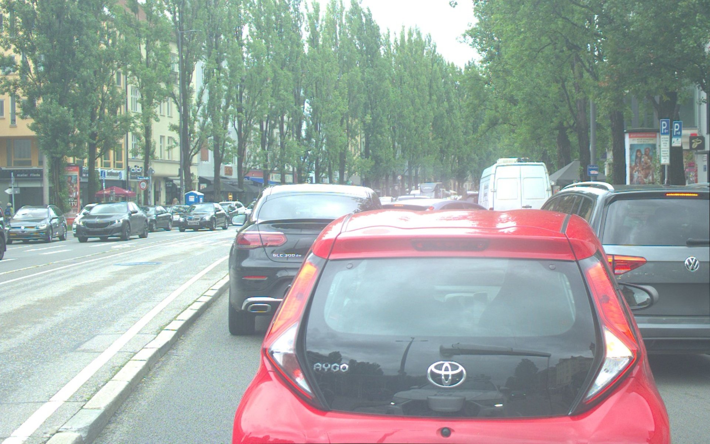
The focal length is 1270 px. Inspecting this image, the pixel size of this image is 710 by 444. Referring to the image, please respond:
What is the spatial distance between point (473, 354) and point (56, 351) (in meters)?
7.16

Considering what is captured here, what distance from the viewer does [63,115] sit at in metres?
72.1

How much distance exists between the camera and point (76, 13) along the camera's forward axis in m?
74.3

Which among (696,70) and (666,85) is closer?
(696,70)

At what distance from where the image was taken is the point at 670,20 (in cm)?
2843

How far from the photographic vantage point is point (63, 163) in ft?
247

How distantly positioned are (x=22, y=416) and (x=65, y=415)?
1.07 ft

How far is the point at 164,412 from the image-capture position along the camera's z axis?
8792 mm

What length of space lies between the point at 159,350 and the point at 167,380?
1.17 m

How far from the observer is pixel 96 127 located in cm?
7485

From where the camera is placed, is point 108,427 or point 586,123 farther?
point 586,123

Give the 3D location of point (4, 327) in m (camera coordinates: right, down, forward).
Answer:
(-3.69, 1.16, 13.45)

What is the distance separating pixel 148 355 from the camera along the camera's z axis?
11.1 metres

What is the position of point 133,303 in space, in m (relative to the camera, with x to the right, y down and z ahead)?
(-2.82, 1.10, 16.28)

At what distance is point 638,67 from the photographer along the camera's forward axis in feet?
101

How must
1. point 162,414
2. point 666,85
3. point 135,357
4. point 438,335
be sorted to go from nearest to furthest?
point 438,335
point 162,414
point 135,357
point 666,85

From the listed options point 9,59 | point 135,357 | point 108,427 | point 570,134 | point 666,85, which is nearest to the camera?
point 108,427

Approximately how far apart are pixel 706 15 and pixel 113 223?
26.5m

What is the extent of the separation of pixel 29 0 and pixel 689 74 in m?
51.4

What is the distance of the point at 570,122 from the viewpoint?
173 ft

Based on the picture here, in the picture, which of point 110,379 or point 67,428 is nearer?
point 67,428

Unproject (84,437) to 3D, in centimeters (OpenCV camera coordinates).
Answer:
(-158, 129, 747)

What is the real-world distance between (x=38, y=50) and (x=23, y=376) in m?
67.8
